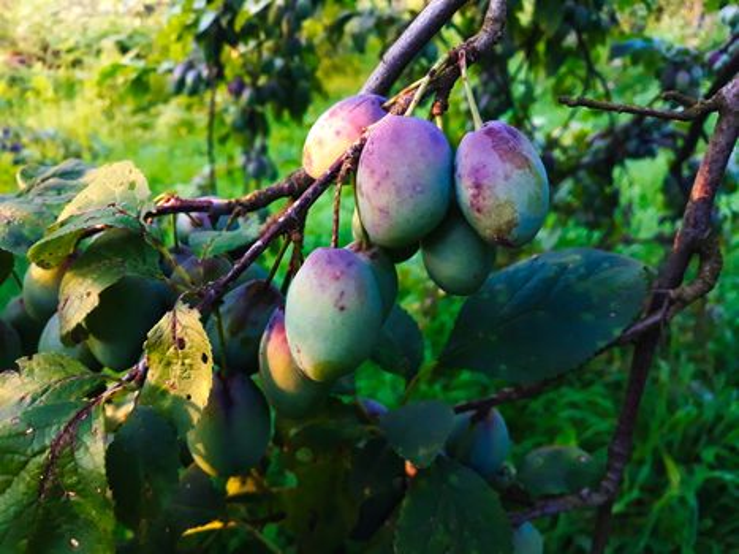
Comparing how far the spot at pixel column 138, row 241 and the unripe plum located at column 404, row 181 are from the camera, the farther is the spot at pixel column 138, row 241.
Of the two, the spot at pixel column 21, row 223 and the plum located at column 333, row 314, the farther is the spot at pixel column 21, row 223.
The scene depth at the plum stem located at column 469, row 92 is 40 centimeters.
From the lens, the spot at pixel column 453, row 284 is about 40 centimeters away.
